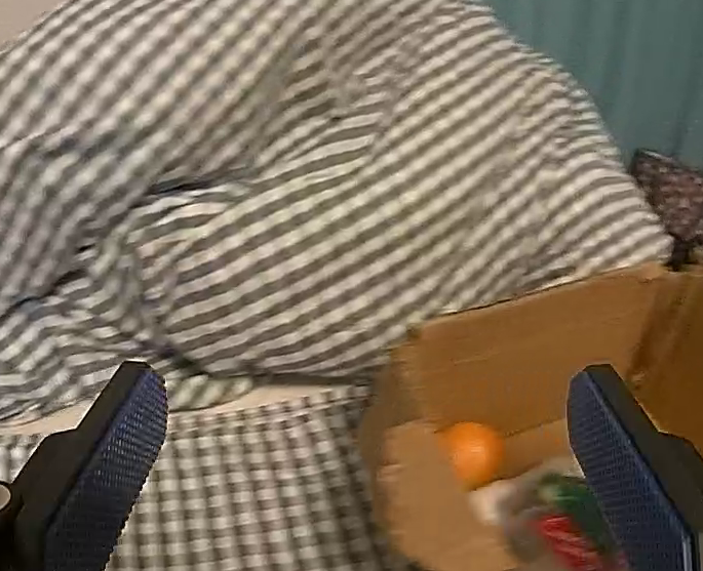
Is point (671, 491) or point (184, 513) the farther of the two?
point (184, 513)

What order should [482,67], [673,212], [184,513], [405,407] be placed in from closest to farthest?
[405,407]
[184,513]
[482,67]
[673,212]

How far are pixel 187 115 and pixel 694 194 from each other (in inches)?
71.91

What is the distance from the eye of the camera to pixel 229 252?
0.471m

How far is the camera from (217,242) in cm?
46.8

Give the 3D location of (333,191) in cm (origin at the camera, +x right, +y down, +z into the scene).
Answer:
(-1.4, -7.3, 48.9)

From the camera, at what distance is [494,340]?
43.2cm

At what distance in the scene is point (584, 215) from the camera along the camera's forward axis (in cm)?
56.4

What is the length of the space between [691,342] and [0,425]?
59.1 cm

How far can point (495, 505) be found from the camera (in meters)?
0.405

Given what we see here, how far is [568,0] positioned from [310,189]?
1.326 meters

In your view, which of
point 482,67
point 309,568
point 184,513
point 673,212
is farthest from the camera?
point 673,212

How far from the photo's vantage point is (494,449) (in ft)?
1.469

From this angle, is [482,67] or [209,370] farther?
[482,67]

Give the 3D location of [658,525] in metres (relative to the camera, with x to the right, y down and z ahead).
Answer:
(0.042, 0.035, 0.077)

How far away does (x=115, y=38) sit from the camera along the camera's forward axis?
1.349ft

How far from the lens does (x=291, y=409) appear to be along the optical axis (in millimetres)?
529

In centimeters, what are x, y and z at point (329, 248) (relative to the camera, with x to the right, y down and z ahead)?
(-1.6, -2.8, 48.3)

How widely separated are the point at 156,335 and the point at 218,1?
0.280 meters

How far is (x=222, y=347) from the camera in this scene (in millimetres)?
501

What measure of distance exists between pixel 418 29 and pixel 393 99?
0.093 m

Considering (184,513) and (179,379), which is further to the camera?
(179,379)
